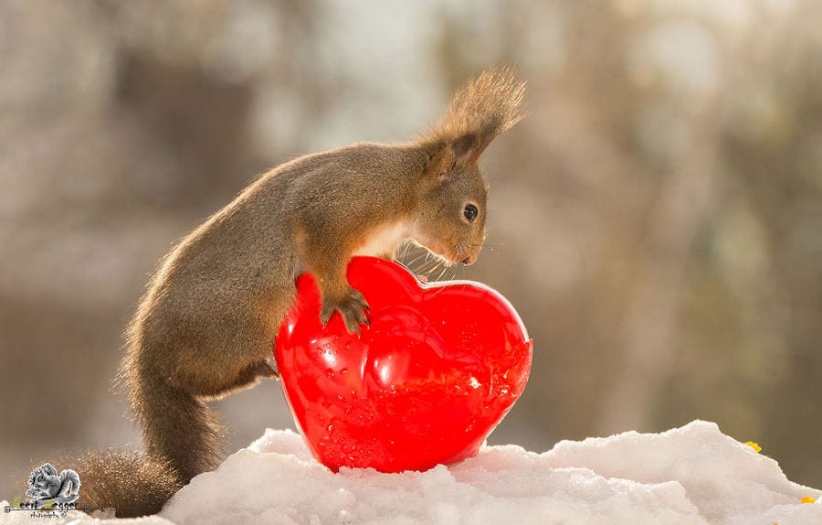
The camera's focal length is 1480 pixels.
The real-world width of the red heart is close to 12.0 cm.
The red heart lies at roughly 70.0 cm from the camera.
